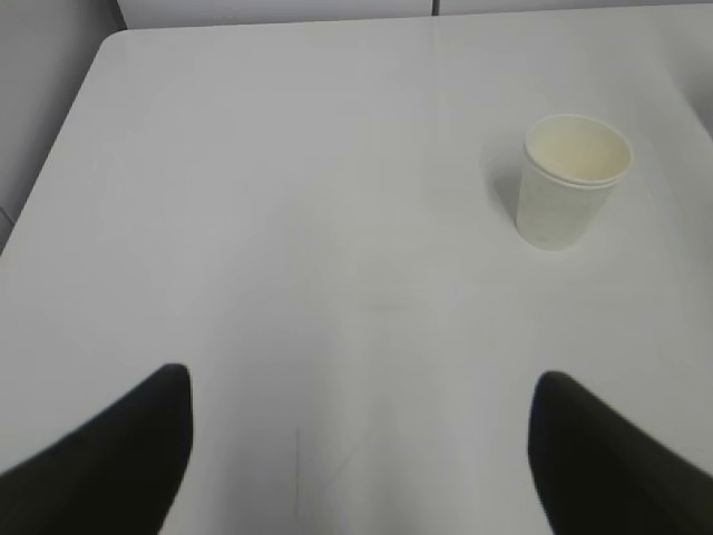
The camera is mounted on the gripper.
Input: Taking depth into account, what's the distance between point 632,137 and point 613,125 (cm)? Tell me briefly.
Output: The distance of point 632,137 from point 613,125 is about 2.2 cm.
Input: Taking depth into account, what's the distance between point 440,288 and point 655,232 (cm)? Tell me briefly.
Output: The distance of point 440,288 from point 655,232 is about 18.4 cm.
Input: Taking depth into account, what's the distance between point 217,299 and point 187,297 (cm)? Tell me briefly.
Output: The distance of point 217,299 from point 187,297 is about 2.3 cm.
Input: What's the camera's distance to point 187,297 (cm)? Tell me briefly.
Output: Point 187,297 is at a depth of 41.5 cm.
Input: Need depth of point 613,125 from the camera. Measure in cm. Tell me briefly.
Output: Point 613,125 appears at a camera distance of 53.5 cm.
Input: What's the distance from my viewpoint to point 440,288 (cm)? Tell me briefly.
Output: Point 440,288 is at a depth of 41.3 cm.
